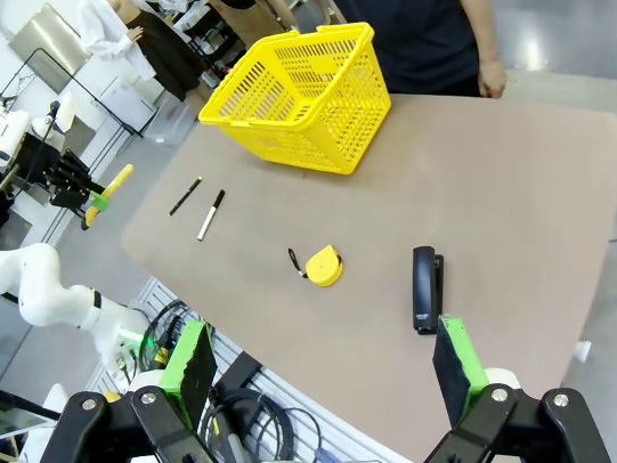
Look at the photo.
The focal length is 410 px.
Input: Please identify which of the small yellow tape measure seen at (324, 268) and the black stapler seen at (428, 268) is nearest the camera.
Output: the black stapler
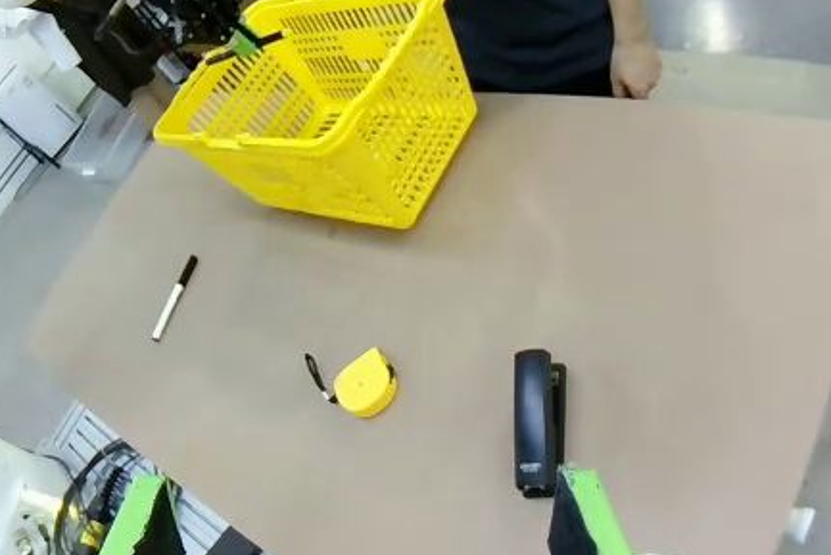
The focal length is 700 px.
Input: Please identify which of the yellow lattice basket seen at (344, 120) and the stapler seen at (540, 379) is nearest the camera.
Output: the stapler
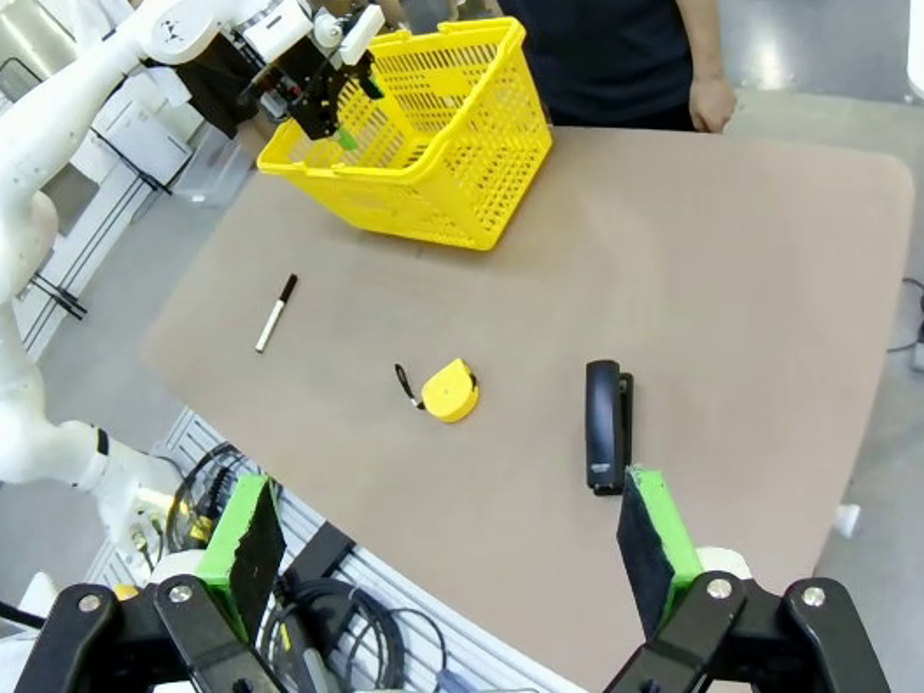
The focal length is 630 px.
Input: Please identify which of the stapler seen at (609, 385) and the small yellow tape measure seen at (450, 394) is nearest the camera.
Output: the stapler
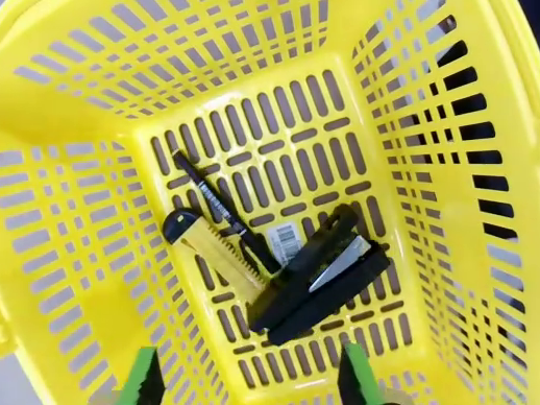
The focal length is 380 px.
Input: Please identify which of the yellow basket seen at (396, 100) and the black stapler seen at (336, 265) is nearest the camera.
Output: the yellow basket
